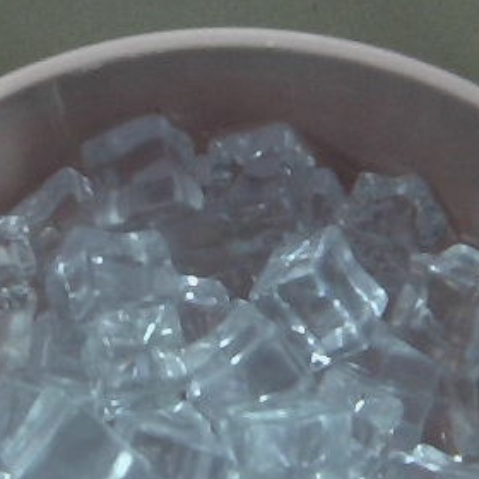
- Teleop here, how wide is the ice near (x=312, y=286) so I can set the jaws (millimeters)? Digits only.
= 29
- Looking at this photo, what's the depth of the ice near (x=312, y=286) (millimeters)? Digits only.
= 184
